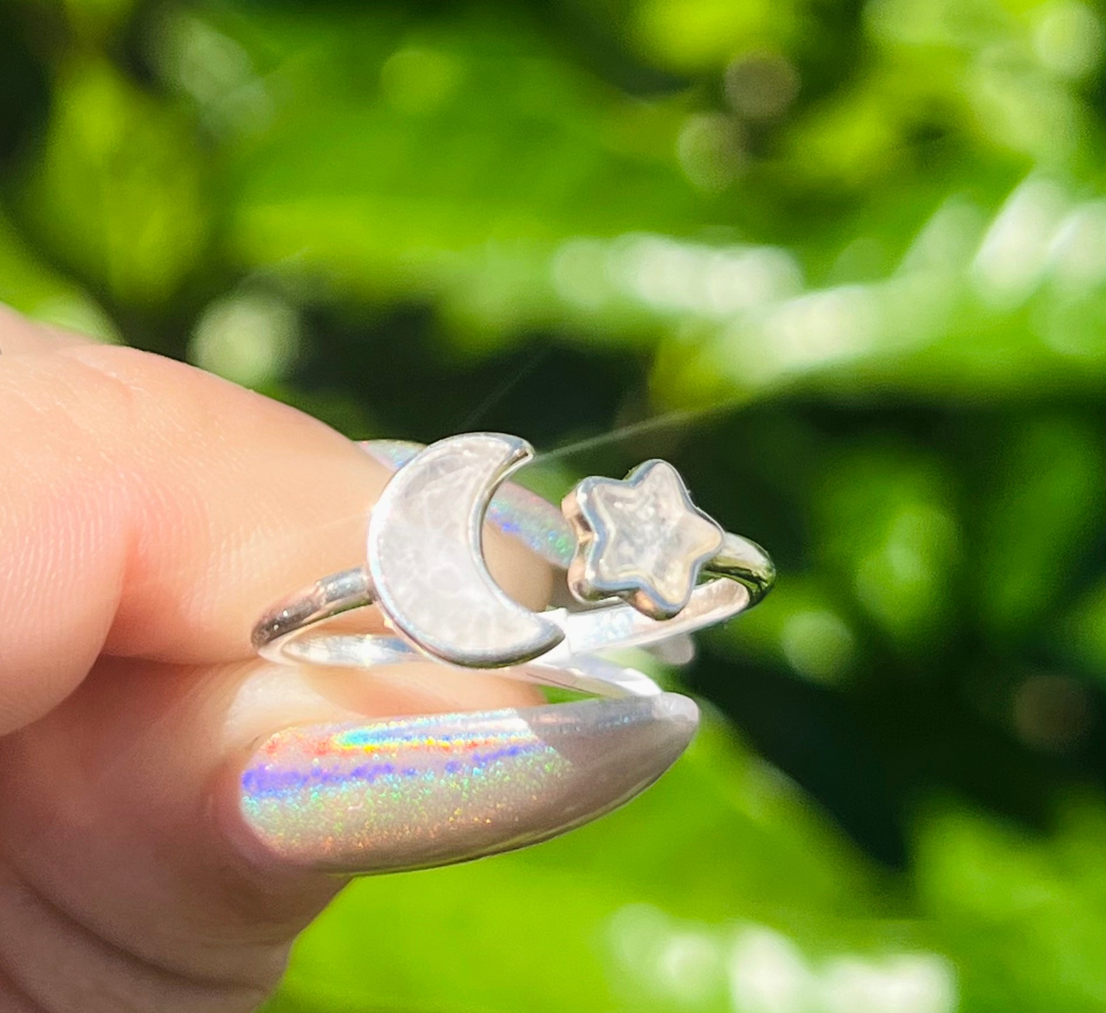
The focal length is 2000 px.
distance camera the sterling silver setting located at column 473, row 618
Options: 0.15 metres | 0.07 metres
Answer:
0.07 metres
distance camera the star charm located at column 639, row 540
Options: 0.08 metres | 0.02 metres | 0.04 metres | 0.01 metres
Answer:
0.08 metres
distance camera the crescent moon charm located at column 452, row 557
Options: 0.34 metres | 0.08 metres | 0.21 metres | 0.12 metres
Answer:
0.08 metres
distance camera pixel column 93, row 601
Options: 0.08 metres | 0.04 metres
Answer:
0.08 metres
